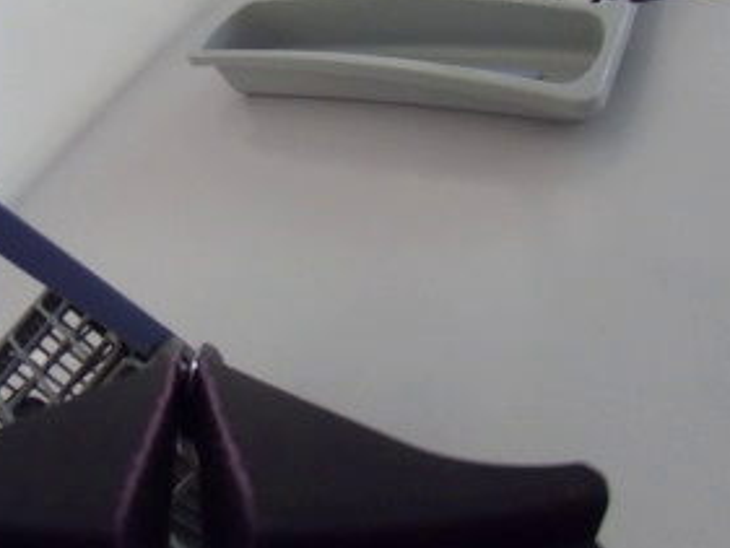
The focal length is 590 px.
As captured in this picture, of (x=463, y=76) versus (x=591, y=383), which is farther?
(x=463, y=76)

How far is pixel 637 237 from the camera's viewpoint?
0.861 feet

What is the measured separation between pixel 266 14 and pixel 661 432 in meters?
0.467

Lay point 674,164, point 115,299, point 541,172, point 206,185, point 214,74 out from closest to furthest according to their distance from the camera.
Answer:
point 115,299
point 674,164
point 541,172
point 206,185
point 214,74

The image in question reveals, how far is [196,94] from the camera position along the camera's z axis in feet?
1.828

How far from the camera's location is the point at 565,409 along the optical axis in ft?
0.756

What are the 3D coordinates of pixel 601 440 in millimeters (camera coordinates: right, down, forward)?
(97, 65, 216)

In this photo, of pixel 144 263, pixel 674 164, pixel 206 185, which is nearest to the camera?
pixel 674 164

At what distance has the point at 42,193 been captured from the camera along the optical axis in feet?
1.894

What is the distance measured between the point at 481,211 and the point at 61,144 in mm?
544

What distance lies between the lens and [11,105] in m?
0.566

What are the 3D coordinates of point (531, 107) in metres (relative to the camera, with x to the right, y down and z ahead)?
(0.097, -0.088, 0.312)

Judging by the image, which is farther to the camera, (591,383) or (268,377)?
(268,377)

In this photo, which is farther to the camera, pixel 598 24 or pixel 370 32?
pixel 370 32

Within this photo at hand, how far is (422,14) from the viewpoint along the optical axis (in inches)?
15.89

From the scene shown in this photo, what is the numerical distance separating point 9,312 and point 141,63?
0.400m

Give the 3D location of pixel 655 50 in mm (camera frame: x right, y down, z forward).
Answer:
(197, -131, 328)

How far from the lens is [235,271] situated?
0.364 m

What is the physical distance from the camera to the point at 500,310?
273 millimetres

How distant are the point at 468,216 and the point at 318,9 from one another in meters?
0.254

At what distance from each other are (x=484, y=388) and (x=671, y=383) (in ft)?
0.272

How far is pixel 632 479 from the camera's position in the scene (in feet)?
0.658

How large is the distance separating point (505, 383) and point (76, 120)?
2.004ft
